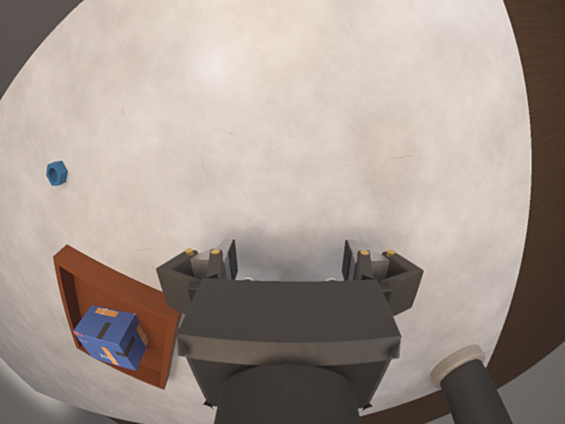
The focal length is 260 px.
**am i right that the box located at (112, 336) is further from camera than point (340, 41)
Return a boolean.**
True

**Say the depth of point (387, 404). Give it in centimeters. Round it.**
32 cm.

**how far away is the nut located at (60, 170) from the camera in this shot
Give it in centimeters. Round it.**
16 cm.

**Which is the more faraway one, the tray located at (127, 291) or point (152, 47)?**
The tray located at (127, 291).

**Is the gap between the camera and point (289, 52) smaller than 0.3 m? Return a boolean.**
True

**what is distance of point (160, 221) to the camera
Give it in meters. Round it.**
0.18 m.

